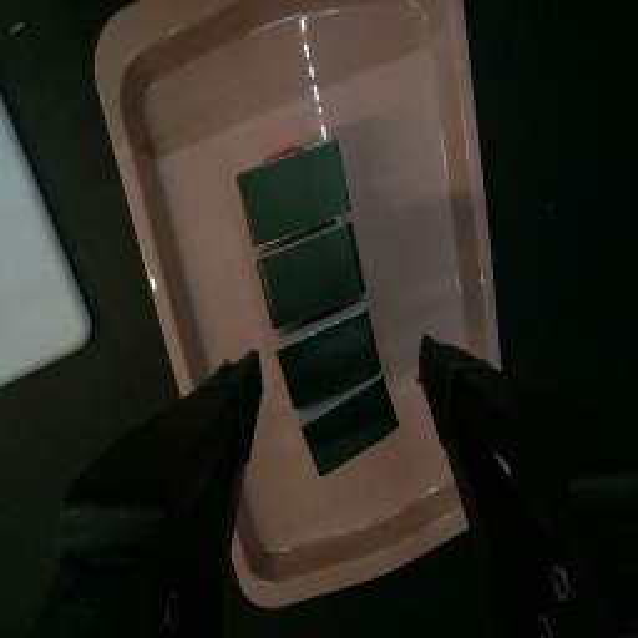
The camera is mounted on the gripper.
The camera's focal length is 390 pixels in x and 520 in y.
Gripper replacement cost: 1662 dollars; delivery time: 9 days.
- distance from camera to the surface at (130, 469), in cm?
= 7.7
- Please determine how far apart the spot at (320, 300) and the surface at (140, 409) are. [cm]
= 10.3
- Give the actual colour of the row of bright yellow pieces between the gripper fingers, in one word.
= Green
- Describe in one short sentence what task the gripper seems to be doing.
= The gripper seems to be reaching to pick up or place pieces in a tray.
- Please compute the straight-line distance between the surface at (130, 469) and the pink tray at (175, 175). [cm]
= 12.2
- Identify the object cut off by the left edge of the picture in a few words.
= A flat white board-like object
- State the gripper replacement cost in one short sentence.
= The gripper replacement cost is 1662 dollars.
